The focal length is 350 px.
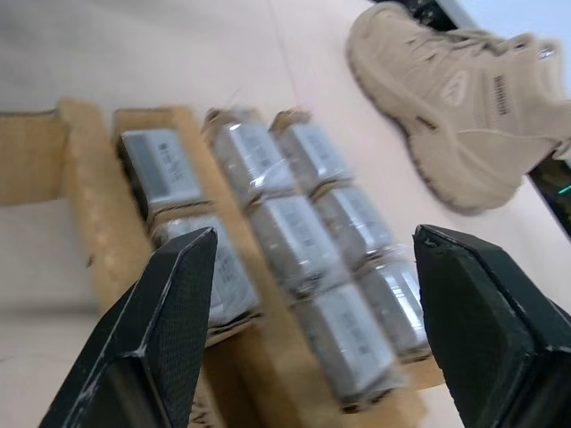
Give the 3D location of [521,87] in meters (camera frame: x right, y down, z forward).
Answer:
(0.197, -0.102, 0.287)

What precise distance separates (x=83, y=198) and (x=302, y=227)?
0.300ft

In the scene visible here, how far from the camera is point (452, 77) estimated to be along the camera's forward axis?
1.045ft

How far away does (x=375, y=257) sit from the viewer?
0.598ft

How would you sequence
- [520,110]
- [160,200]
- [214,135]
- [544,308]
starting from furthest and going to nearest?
[520,110], [214,135], [160,200], [544,308]

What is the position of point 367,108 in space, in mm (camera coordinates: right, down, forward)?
(90, -108, 369)

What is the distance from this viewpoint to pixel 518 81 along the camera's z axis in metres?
0.289

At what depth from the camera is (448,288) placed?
0.078 m

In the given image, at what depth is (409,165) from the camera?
1.139 ft

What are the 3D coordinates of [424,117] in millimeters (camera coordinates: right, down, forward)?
(134, -89, 330)

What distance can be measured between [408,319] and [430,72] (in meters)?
0.256

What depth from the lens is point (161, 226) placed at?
134mm

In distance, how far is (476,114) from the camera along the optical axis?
303 millimetres

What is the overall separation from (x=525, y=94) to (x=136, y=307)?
1.100 ft

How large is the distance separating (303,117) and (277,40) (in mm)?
184

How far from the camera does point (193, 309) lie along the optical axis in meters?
0.079

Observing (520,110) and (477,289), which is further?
(520,110)

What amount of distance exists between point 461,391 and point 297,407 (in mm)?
75

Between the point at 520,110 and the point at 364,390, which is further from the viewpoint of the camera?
the point at 520,110

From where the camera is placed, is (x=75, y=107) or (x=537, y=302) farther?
(x=75, y=107)

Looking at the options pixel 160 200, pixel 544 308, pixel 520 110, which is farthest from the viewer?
pixel 520 110

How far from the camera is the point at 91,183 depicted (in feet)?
0.444

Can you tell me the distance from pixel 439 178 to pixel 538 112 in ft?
0.296
